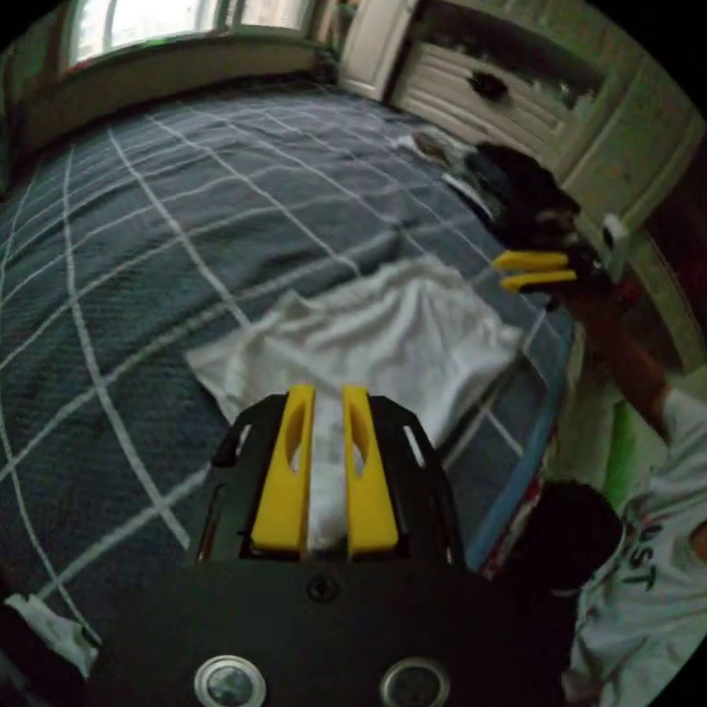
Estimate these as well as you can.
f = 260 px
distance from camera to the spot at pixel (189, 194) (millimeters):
387
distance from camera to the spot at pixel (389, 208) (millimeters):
537
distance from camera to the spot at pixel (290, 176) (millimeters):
504
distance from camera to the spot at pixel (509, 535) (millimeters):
259
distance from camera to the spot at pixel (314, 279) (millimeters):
357
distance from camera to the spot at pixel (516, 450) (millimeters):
318
